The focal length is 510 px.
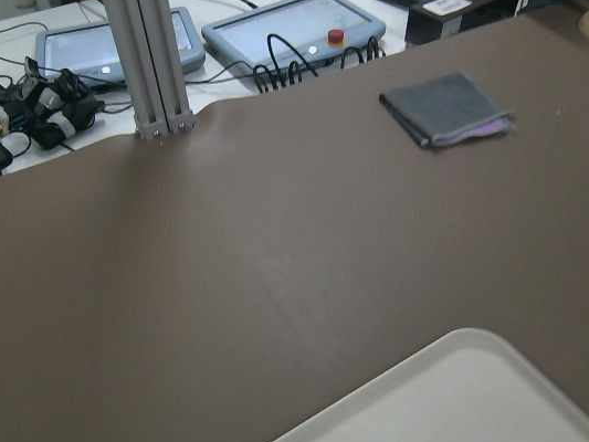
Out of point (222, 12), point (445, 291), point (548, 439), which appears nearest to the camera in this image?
point (548, 439)

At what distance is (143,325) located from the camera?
449 mm

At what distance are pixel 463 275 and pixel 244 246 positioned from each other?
0.211 meters

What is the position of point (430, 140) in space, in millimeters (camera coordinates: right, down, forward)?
(158, -93, 606)

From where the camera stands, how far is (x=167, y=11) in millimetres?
533

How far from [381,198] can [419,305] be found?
0.139 metres

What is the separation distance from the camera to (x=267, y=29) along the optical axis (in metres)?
0.980

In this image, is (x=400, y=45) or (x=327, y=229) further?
(x=400, y=45)

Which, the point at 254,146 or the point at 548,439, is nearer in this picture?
the point at 548,439

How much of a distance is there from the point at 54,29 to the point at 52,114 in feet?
1.218

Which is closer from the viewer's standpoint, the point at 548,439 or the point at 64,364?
the point at 548,439

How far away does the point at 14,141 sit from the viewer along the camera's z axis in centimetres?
75.6

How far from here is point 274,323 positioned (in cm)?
44.9

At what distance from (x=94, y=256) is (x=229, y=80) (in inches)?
19.35

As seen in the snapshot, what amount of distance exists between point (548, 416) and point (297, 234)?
26.6 centimetres

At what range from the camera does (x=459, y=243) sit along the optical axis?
510 millimetres

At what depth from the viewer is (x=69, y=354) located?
1.412 ft

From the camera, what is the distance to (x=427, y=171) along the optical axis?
583mm

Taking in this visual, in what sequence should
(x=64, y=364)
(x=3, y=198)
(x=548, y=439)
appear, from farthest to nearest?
1. (x=3, y=198)
2. (x=64, y=364)
3. (x=548, y=439)

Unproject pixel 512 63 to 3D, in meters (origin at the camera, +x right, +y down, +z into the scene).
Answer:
(0.305, -0.221, 0.738)

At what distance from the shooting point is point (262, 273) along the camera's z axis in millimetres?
488

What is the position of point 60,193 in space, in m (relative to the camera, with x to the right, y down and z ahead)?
(-0.261, -0.030, 0.567)

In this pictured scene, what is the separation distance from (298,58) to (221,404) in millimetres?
643
